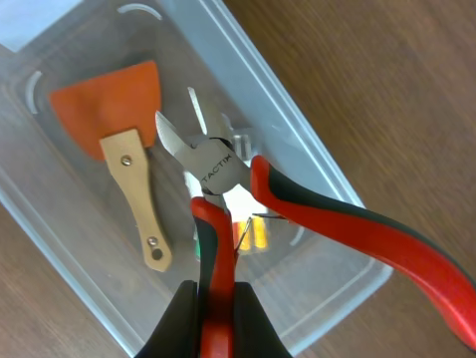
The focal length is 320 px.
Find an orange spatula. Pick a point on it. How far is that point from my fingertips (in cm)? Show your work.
Where the fingertips would meet: pixel (212, 297), depth ≈ 9.5 cm
Orange spatula: pixel (107, 108), depth ≈ 28.4 cm
Ahead = object depth − fingertip depth = 28.4 − 9.5 = 18.9 cm
Right of the fingertips ≈ -9.3 cm
Down from the fingertips ≈ -9.6 cm
Distance = √(ahead² + right² + down²) = √(18.9² + (-9.3)² + (-9.6)²) = 23.1 cm
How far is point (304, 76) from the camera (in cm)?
30.9
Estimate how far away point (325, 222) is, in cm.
8.2
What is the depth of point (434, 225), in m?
0.33
